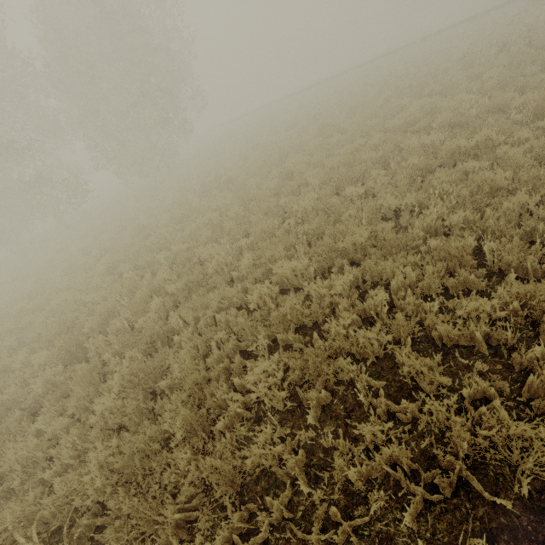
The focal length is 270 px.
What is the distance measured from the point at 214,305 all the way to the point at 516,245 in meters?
5.19

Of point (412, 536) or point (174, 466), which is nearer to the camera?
point (412, 536)

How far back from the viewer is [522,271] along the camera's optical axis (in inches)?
151

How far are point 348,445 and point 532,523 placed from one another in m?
1.47

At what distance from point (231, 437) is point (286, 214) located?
6.19 metres

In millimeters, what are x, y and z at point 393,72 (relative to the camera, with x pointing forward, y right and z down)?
(19016, 8468, -13935)

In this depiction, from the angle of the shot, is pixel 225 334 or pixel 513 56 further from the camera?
pixel 513 56

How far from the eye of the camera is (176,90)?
23.9 meters

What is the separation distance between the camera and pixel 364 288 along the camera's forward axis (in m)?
4.89

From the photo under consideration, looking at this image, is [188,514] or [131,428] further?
[131,428]

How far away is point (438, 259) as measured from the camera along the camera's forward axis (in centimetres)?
436

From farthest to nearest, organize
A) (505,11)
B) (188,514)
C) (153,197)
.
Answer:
(505,11) > (153,197) > (188,514)

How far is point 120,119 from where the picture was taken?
19.7 metres

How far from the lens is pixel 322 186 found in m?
8.44

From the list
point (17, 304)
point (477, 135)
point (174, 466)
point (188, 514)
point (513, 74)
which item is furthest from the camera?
point (17, 304)

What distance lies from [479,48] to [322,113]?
28.1 ft

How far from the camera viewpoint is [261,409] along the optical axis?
3.84 metres

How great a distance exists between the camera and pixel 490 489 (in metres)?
2.41

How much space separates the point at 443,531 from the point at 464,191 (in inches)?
196

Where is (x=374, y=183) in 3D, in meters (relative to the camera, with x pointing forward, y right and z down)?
(7.30, 2.72, -2.38)

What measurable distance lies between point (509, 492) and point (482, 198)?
14.6ft

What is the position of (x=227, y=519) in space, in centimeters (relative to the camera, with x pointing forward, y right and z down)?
(299, -49, 270)
